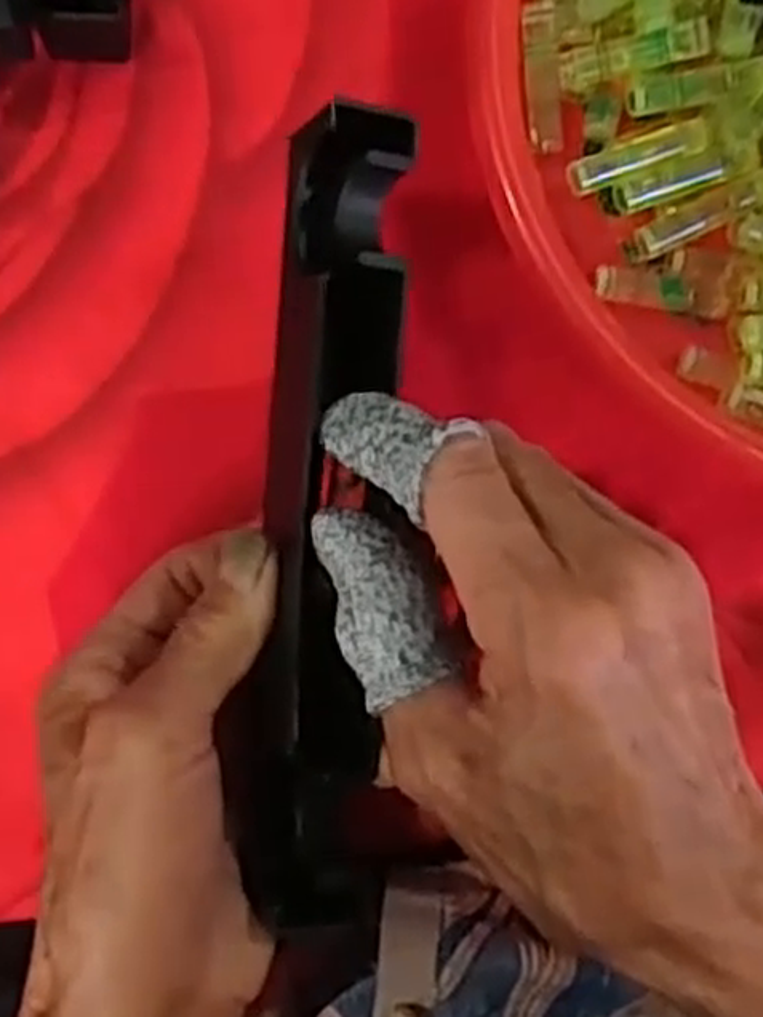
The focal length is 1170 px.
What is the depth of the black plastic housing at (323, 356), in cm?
28.8
